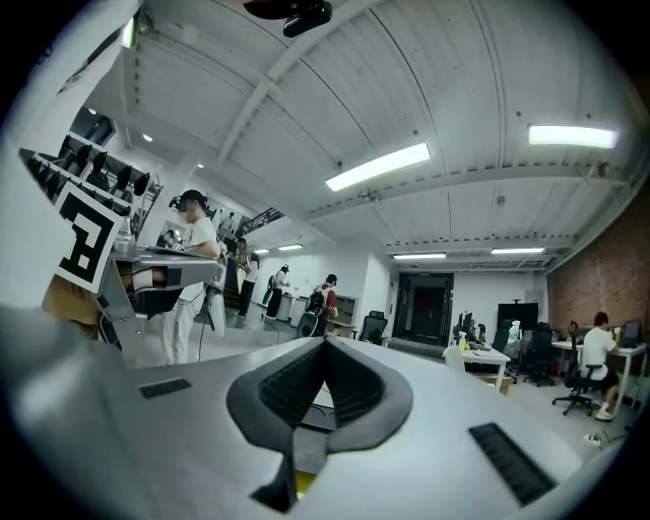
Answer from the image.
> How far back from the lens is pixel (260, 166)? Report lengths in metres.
2.11 m
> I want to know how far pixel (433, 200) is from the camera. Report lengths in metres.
2.03 m
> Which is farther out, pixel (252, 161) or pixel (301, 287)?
Pixel (301, 287)
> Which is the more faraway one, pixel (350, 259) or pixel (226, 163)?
Pixel (350, 259)
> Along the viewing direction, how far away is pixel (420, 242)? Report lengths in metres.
3.35 m
